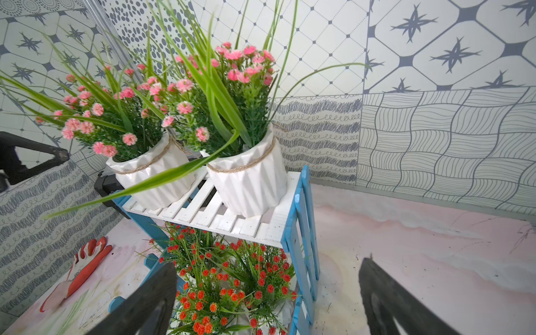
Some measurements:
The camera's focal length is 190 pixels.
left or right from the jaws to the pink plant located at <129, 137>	left
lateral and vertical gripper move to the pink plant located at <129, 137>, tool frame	left by 128 millimetres, up by 31 millimetres
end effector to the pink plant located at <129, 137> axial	103 millimetres
